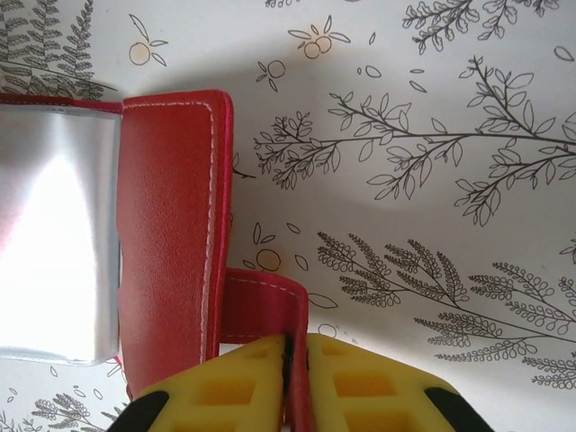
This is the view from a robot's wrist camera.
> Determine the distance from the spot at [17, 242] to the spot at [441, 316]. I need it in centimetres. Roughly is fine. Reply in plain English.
The spot at [17, 242] and the spot at [441, 316] are 15 centimetres apart.
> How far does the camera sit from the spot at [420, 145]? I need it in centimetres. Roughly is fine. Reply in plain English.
The camera is separated from the spot at [420, 145] by 11 centimetres.
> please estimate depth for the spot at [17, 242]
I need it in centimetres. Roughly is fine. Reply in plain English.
Looking through the camera, the spot at [17, 242] is about 13 centimetres away.
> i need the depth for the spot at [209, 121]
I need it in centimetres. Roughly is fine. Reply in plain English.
Measured from the camera, the spot at [209, 121] is 9 centimetres away.
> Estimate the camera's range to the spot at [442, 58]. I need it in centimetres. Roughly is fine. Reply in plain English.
Seen from the camera, the spot at [442, 58] lies at a depth of 10 centimetres.
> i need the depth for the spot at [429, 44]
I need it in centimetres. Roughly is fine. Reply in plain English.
In this image, the depth of the spot at [429, 44] is roughly 10 centimetres.
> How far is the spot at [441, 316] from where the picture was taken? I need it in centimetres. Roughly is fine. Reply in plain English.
The distance from the camera to the spot at [441, 316] is 11 centimetres.
